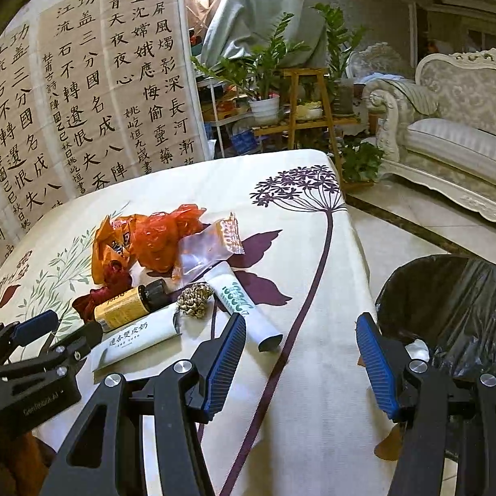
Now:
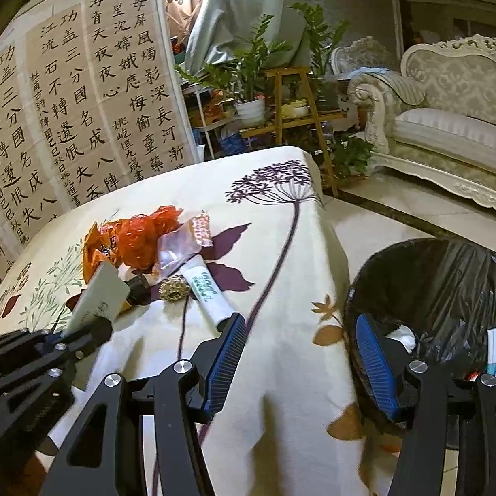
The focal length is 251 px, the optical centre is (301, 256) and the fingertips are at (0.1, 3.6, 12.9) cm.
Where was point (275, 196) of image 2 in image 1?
[304, 202]
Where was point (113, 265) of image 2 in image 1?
[126, 264]
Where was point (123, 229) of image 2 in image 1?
[140, 226]
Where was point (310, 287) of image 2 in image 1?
[350, 305]
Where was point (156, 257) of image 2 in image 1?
[176, 260]
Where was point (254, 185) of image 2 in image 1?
[281, 189]
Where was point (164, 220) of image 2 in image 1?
[186, 220]
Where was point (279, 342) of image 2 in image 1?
[323, 363]
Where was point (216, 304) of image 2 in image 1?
[256, 321]
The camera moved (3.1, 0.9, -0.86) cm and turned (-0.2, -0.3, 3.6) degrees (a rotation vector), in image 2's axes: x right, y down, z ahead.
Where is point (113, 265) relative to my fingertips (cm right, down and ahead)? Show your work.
Same point in image 1: (126, 264)
Lens distortion: too large to triangulate
Depth by eye ≈ 21.4 cm
Right of the camera ≈ -20.2 cm
Down from the camera ≈ 0.9 cm
Offset = (right, down, depth) - fingertips = (-20.2, 0.9, 21.4) - (0.1, 3.6, 12.9) = (-20.3, -2.7, 8.5) cm
Is that point where the fingertips would close? no
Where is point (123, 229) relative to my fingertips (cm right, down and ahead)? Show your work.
Same point in image 1: (140, 226)
Lens distortion: too large to triangulate
Depth by eye ≈ 19.7 cm
Right of the camera ≈ -17.3 cm
Down from the camera ≈ -2.6 cm
Offset = (right, down, depth) - fingertips = (-17.3, -2.6, 19.7) - (0.1, 3.6, 12.9) = (-17.4, -6.2, 6.8) cm
Is that point where the fingertips would close? no
